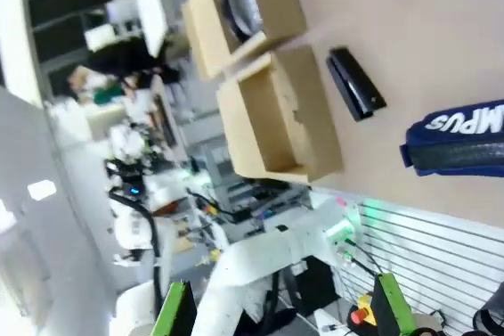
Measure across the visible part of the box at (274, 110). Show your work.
True size ≈ 25.3 cm
Endpoints: (261, 56), (292, 181)
Apparent size = √((292 - 261)² + (181 - 56)²) = 129 px
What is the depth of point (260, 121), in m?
0.721
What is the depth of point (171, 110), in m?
1.991
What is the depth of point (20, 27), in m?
3.753
